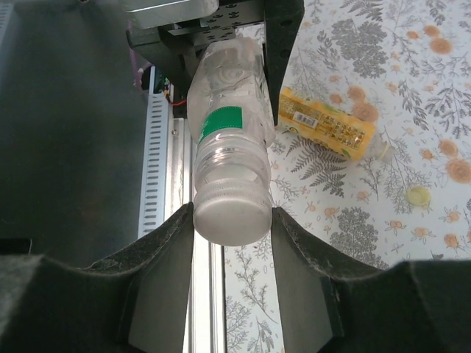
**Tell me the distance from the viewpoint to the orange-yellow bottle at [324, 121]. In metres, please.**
0.44 metres

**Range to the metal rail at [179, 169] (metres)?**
0.49 metres

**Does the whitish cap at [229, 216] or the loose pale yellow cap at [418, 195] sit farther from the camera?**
The loose pale yellow cap

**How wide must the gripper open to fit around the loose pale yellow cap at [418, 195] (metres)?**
0.04 metres

